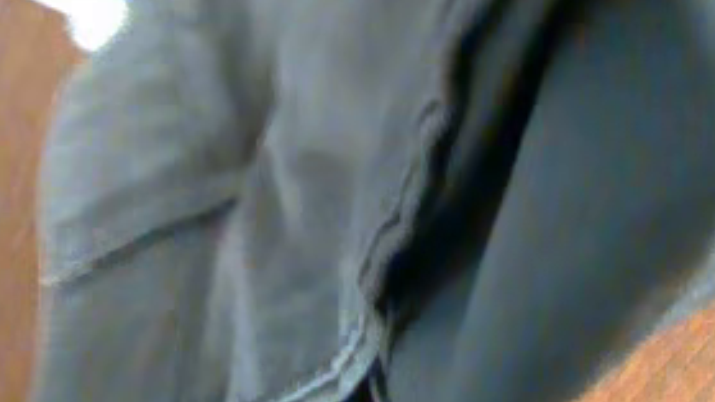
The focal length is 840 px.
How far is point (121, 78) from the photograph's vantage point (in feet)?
0.859

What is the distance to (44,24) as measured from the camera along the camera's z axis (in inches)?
11.60

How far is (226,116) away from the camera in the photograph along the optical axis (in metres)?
0.239

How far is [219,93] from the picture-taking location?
0.240m

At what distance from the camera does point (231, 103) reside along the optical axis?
23.8cm

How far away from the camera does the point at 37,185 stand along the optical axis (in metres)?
0.309

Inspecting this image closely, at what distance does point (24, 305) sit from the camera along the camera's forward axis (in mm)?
322

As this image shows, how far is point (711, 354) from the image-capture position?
164 mm
